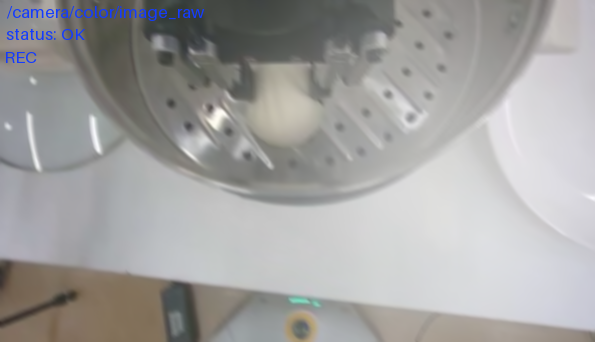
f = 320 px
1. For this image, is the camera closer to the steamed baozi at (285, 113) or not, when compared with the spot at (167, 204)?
yes
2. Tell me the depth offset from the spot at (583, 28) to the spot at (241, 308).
52.2 cm
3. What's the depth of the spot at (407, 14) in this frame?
25.2 cm
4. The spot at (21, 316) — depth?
108.4 cm
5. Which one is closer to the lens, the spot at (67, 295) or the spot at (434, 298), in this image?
the spot at (434, 298)
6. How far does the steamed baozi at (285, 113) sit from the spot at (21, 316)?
138.3 cm
